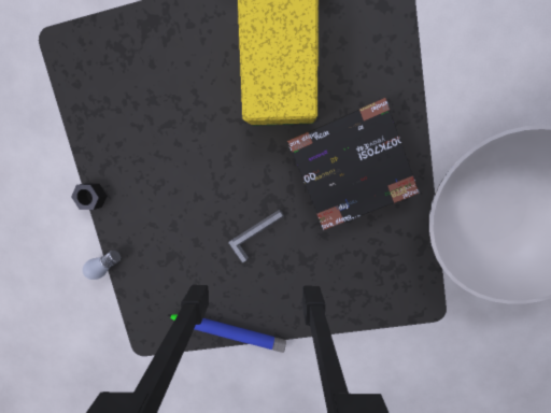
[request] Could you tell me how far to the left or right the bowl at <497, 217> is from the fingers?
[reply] Right 22.0 cm.
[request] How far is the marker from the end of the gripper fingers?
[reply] 15.0 cm.
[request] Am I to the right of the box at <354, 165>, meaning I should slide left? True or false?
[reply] False.
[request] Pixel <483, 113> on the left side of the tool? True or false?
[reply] False.
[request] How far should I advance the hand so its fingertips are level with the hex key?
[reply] 11.1 cm.
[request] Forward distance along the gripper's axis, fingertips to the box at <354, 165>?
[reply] 9.2 cm.
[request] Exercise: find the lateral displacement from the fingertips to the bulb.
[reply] Left 16.8 cm.
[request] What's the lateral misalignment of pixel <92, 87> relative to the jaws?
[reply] Left 16.8 cm.
